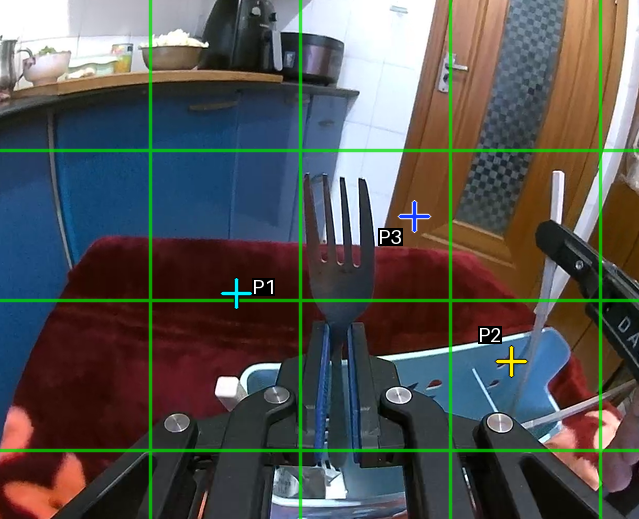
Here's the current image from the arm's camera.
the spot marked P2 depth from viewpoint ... 179 mm.
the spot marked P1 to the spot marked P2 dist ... 261 mm.
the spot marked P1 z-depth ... 329 mm.
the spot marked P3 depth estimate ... 1444 mm.
